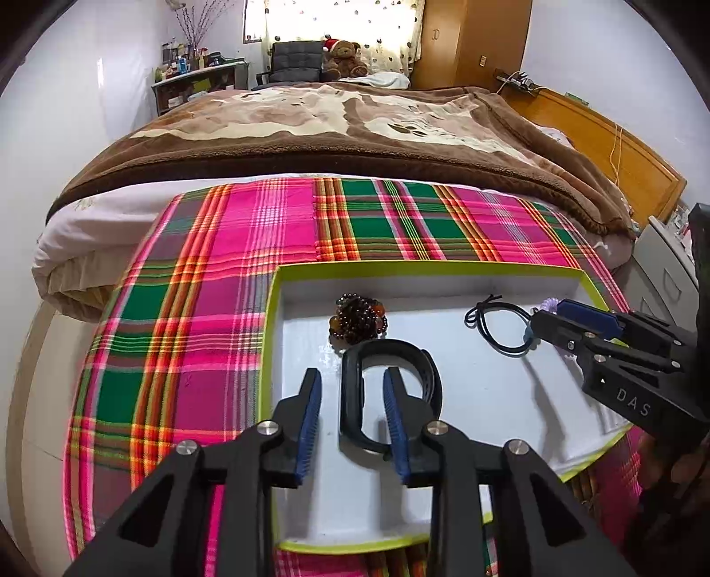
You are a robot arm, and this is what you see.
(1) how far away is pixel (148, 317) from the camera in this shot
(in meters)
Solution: Maybe 0.161 meters.
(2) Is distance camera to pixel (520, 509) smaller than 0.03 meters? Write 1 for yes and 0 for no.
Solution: 0
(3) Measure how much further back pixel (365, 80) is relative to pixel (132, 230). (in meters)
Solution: That's about 1.268 meters.
